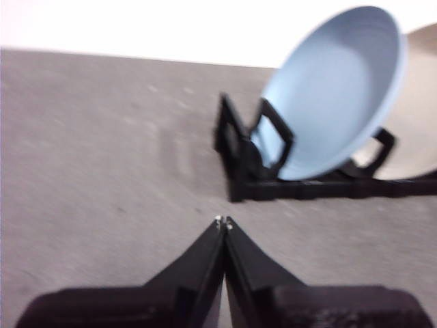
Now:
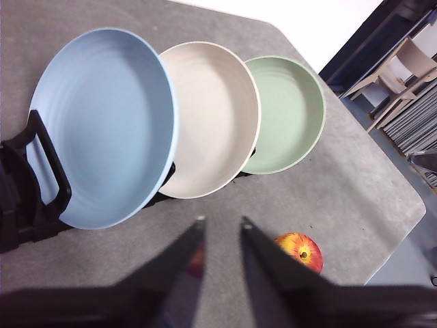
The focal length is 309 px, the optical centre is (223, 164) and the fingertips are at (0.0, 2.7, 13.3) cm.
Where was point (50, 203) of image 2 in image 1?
[271, 166]
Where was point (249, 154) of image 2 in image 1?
out of view
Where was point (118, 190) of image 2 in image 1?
[333, 145]
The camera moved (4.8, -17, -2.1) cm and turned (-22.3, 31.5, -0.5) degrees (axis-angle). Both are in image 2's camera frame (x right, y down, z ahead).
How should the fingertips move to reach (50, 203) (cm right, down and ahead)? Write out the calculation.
Match in image 1: (271, 166)
Lens distortion: small
Without the rotation = (271, 166) rotated by (22.3, -31.5, 0.5) degrees = (89, 31)
Disparity in y = 31 − 203 = -172 px
Pixels from centre = 31 − 164 = -133 px
Depth = (focal length × move down − pixels from centre × move ahead) / disparity = (309 × (-17) − (-133) × (-2.1)) / (-172) = (-5253 − 279.3) / (-172) = -5532.3 / (-172) = 32.2 cm
Right of the camera ≈ -17.8 cm
Down from the camera ≈ 4.0 cm
From the fingertips = (right, down, depth) − fingertips = (-17.8, 4.0, 32.2) − (0.0, 2.7, 13.3) = (-17.8, 1.3, 18.9) cm
Would closing now pinch that exact spot? no
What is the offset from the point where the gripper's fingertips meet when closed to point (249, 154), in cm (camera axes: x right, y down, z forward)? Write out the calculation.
Match in image 1: out of view, so can't triangulate
Depth ≈ 35.5 cm
Right of the camera = (x − centre x) × depth / focal length = (249 − 223) × 35.5 / 309 = 3.0 cm
Down from the camera = (y − centre y) × depth / focal length = (154 − 164) × 35.5 / 309 = -1.1 cm
From the fingertips = (right, down, depth) − fingertips = (3.0, -1.1, 35.5) − (0.0, 2.7, 13.3) = (3.0, -3.8, 22.2) cm
Would closing now pinch that exact spot? no
